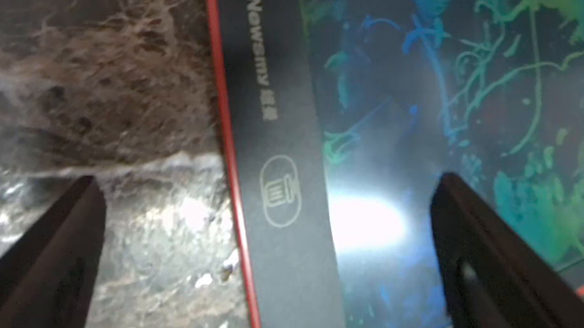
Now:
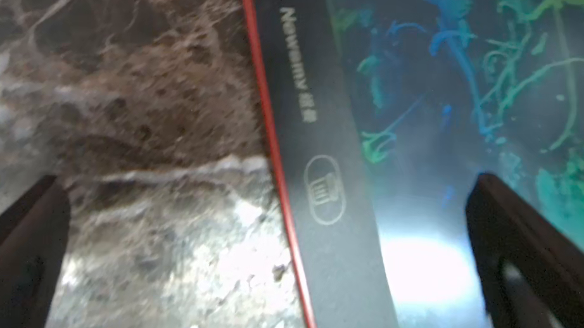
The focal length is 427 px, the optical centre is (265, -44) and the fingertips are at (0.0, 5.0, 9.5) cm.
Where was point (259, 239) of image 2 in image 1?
[206, 240]
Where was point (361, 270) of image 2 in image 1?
[313, 272]
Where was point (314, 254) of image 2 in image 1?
[264, 257]
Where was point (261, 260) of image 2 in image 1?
[207, 261]
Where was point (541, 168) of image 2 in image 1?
[500, 171]
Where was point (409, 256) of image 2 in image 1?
[361, 255]
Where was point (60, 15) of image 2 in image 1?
out of view
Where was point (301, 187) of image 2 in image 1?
[255, 188]
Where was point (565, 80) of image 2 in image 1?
[533, 84]
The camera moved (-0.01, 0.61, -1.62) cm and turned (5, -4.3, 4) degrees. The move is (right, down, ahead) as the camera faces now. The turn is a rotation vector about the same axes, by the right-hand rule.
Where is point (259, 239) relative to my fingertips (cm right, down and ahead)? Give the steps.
Match in image 1: (206, 240)
Lens distortion: small
Without the rotation = (206, 240) rotated by (-5, 4.3, -4) degrees = (258, 298)
Parallax in y = 298 - 239 = 59 px
Pixels from centre = 298 - (-44) = 342 px
Depth = (focal length · move down - pixels from centre · move ahead) / parallax = (427 · 0.61 - 342 · (-1.62)) / 59 = (260.47 - (-554.04)) / 59 = 814.51 / 59 = 13.8 cm
Right of the camera ≈ -0.2 cm
Down from the camera ≈ 8.6 cm
Offset = (right, down, depth) - fingertips = (-0.2, 8.6, 13.8) - (0.0, 5.0, 9.5) = (-0.2, 3.6, 4.3) cm
Between the fingers? no
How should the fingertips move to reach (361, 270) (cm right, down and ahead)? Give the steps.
Match in image 1: (313, 272)
Lens distortion: small
Without the rotation = (313, 272) rotated by (-5, 4.3, -4) degrees = (376, 333)
Parallax in y = 333 - 270 = 63 px
Pixels from centre = 333 - (-44) = 377 px
Depth = (focal length · move down - pixels from centre · move ahead) / parallax = (427 · 0.61 - 377 · (-1.62)) / 63 = (260.47 - (-610.74)) / 63 = 871.21 / 63 = 13.8 cm
Right of the camera ≈ 3.1 cm
Down from the camera ≈ 9.5 cm
Offset = (right, down, depth) - fingertips = (3.1, 9.5, 13.8) - (0.0, 5.0, 9.5) = (3.1, 4.5, 4.3) cm
Between the fingers? no
